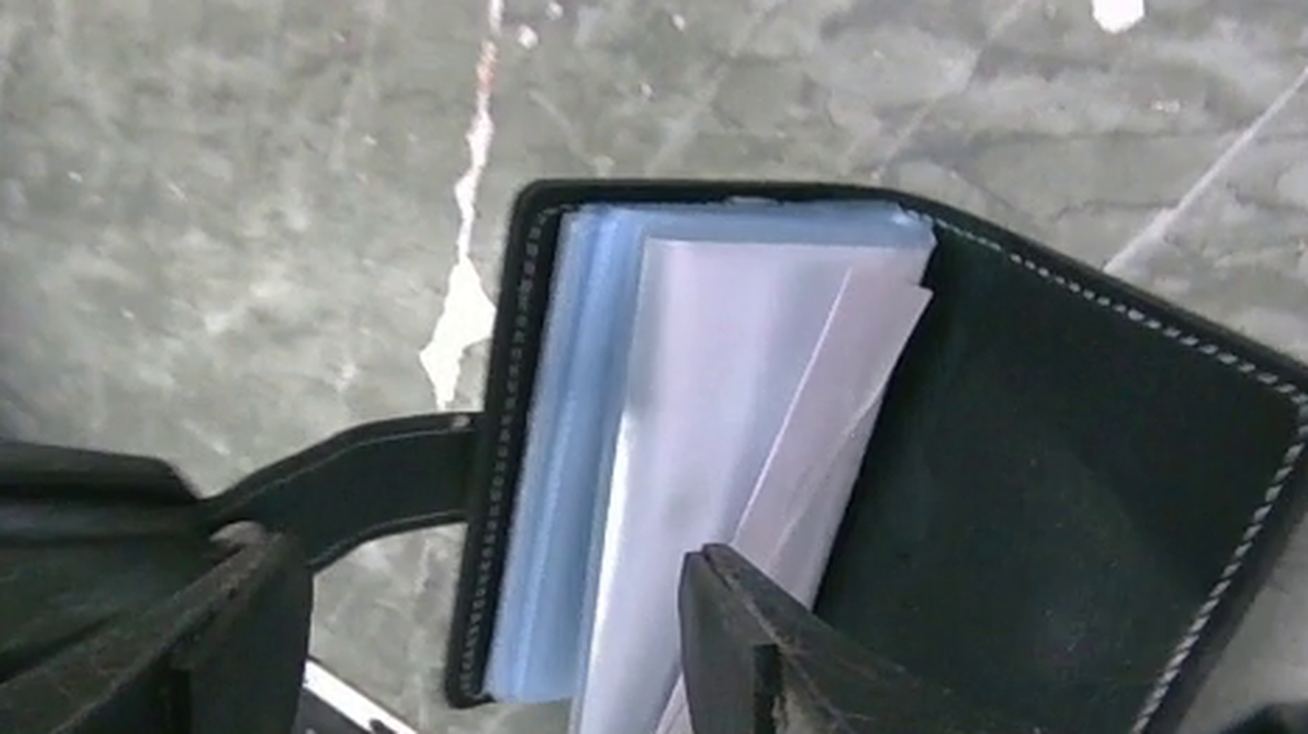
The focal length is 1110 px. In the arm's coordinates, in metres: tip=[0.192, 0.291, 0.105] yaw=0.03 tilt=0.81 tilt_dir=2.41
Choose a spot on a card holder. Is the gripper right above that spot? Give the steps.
Card holder: at (1090, 469)
Going straight down, the gripper lands at: (647, 472)
Offset right in the picture: about 0.056 m
Offset up in the picture: about -0.002 m
Picture right, in the arm's axes = (cos(yaw), sin(yaw)) = (cos(0.03), sin(0.03)) = (1.000, 0.030)
Picture up, in the arm's axes = (-sin(yaw), cos(yaw)) = (-0.030, 1.000)
Move = offset right * picture right + offset up * picture up = 0.056 * (1.000, 0.030) + (-0.002) * (-0.030, 1.000) = (0.056, 0.000) m
Goal = tip + move = (0.192, 0.291) + (0.056, 0.000) = (0.248, 0.291) m
Length of the move = sqrt(0.056^2 + 0.000^2) = 0.056 m
Lined up (within 0.02 m)? 0.056 >= 0.02, so no
